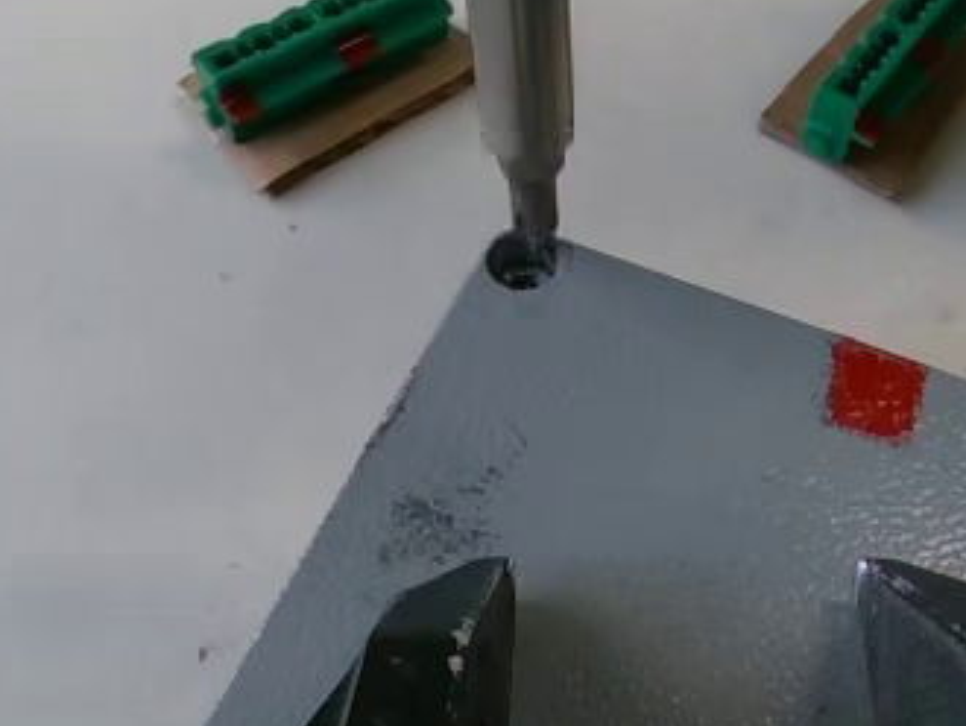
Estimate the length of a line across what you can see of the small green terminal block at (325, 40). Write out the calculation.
True size ≈ 1.4 cm
Edge pixels: (308, 5), (347, 83)
Size in pixels = √((347 − 308)² + (83 − 5)²) = 87 px
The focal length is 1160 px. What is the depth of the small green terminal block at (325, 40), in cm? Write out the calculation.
Depth = focal length × true size / size in pixels = 1160 × 1.4 / 87 = 18.7 cm
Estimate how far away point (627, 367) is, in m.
0.11
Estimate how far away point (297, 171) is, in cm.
18.8
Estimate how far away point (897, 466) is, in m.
0.11
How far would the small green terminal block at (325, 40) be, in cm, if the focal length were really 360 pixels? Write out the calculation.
Depth = focal length × true size / size in pixels = 360 × 1.4 / 87 = 5.8 cm
